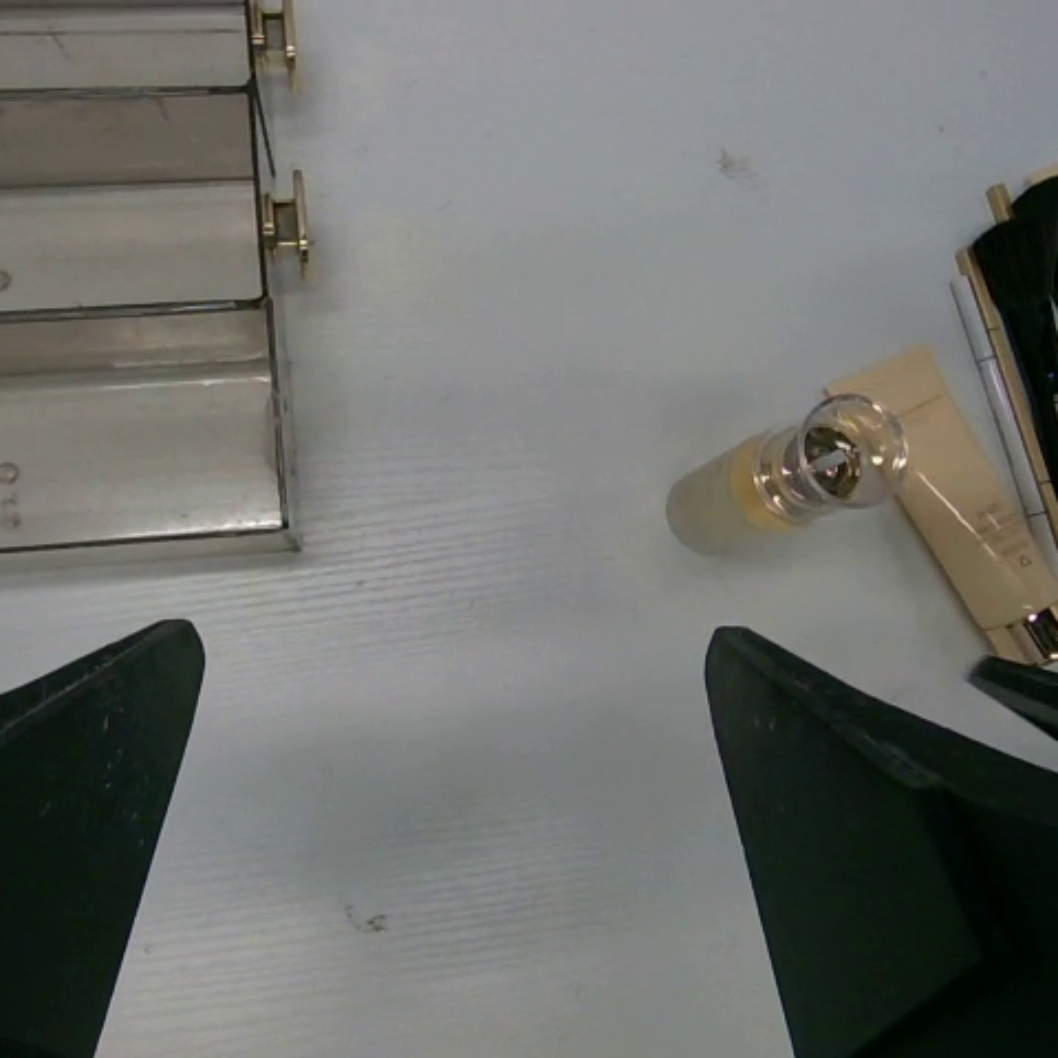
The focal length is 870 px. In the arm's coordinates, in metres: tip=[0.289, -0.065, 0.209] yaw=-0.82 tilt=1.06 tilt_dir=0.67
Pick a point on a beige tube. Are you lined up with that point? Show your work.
Beige tube: pixel (977, 501)
Going straight down, the gripper lands at: (401, 667)
Error right in the picture ~ 0.233 m
Error up in the picture ~ 0.068 m
Picture right, in the arm's axes = (cos(yaw), sin(yaw)) = (cos(-0.82), sin(-0.82)) = (0.682, -0.731)
Picture up, in the arm's axes = (-sin(yaw), cos(yaw)) = (0.731, 0.682)
Move = error right * picture right + error up * picture up = 0.233 * (0.682, -0.731) + 0.068 * (0.731, 0.682) = (0.209, -0.124) m
Target = tip + move = (0.289, -0.065) + (0.209, -0.124) = (0.498, -0.189) m
Distance to move = sqrt(0.209**2 + (-0.124)**2) = 0.243 m
Lined up (within 0.02 m)? 0.243 >= 0.02, so no
